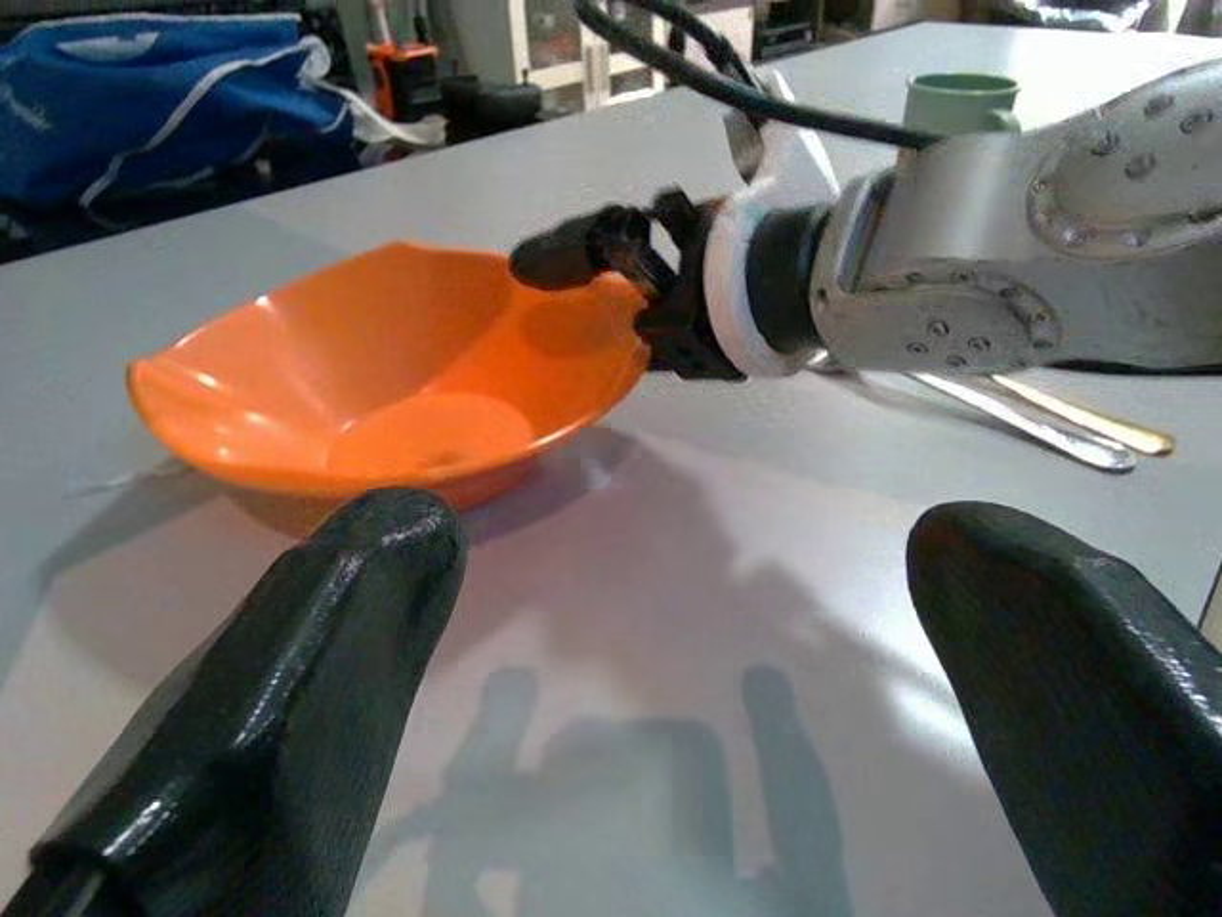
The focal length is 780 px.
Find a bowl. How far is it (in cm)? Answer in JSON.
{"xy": [382, 383], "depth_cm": 35.3}
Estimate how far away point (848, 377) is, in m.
0.368
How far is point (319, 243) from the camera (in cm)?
54.2
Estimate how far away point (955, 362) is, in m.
0.211
